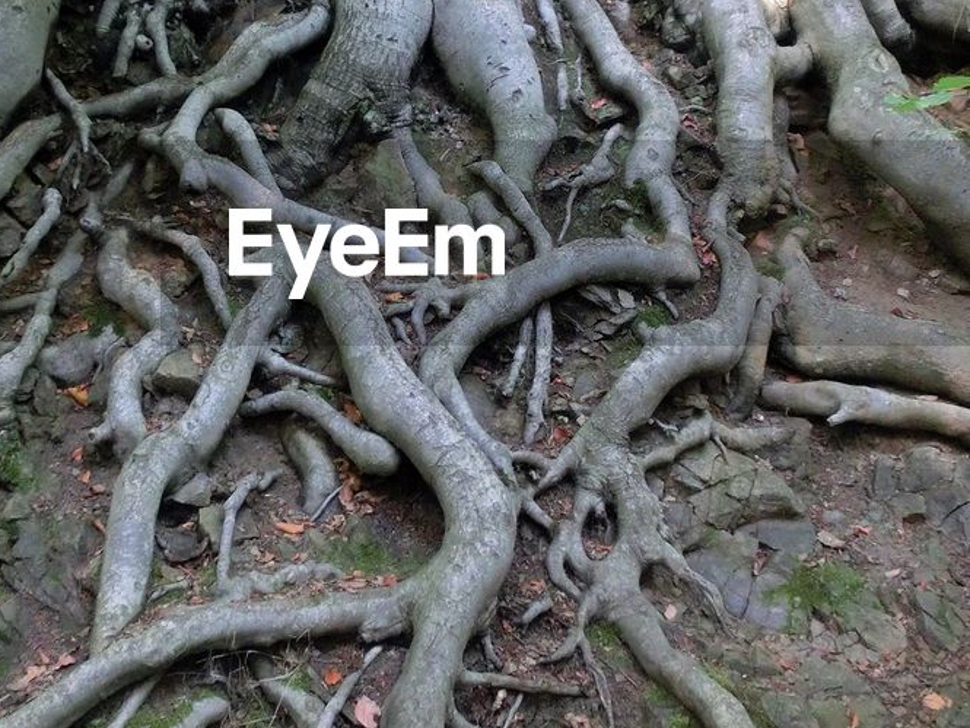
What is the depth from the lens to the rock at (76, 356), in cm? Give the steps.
Edges: (42, 373), (123, 339)
Real span parallel to the image plane: about 34.8 cm
Apparent span = sqrt((123 - 42)^2 + (373 - 339)^2) = 88 px
Focal length: about 1070 px
Depth = focal length * real span / apparent span = 1070 * 34.8 / 88 = 423.1 cm
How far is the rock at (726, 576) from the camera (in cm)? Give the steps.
Edges: (738, 531), (738, 619)
Real span parallel to the image plane: about 31.2 cm
Apparent span = 619 - 531 = 88 px
Depth = focal length * real span / apparent span = 1070 * 31.2 / 88 = 379.4 cm
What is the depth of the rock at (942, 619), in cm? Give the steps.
Edges: (920, 586), (953, 653)
Real span parallel to the image plane: about 25.2 cm
Apparent span = sqrt((953 - 920)^2 + (653 - 586)^2) = 75 px
Depth = focal length * real span / apparent span = 1070 * 25.2 / 75 = 359.5 cm
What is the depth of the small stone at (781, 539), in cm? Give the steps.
Edges: (743, 530), (813, 527)
Real span parallel to the image plane: about 25.8 cm
Apparent span = sqrt((813 - 743)^2 + (530 - 527)^2) = 70 px
Depth = focal length * real span / apparent span = 1070 * 25.8 / 70 = 394.4 cm
